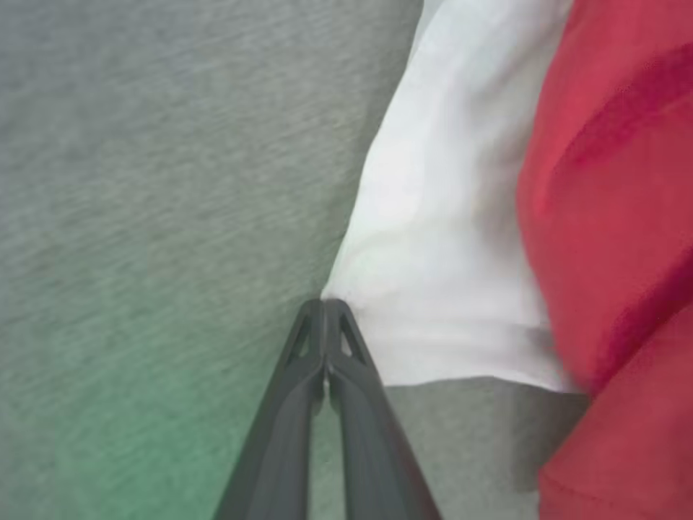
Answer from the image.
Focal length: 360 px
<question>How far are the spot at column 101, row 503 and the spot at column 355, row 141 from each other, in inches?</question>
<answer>4.9 in</answer>
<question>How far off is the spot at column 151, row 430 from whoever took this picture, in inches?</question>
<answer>3.7 in</answer>
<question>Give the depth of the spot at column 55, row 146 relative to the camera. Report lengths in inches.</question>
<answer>3.5 in</answer>
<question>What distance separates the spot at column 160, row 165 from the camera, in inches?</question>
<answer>3.7 in</answer>
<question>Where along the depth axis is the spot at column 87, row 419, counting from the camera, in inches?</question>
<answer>3.6 in</answer>
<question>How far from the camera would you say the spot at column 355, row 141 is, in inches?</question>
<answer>4.0 in</answer>
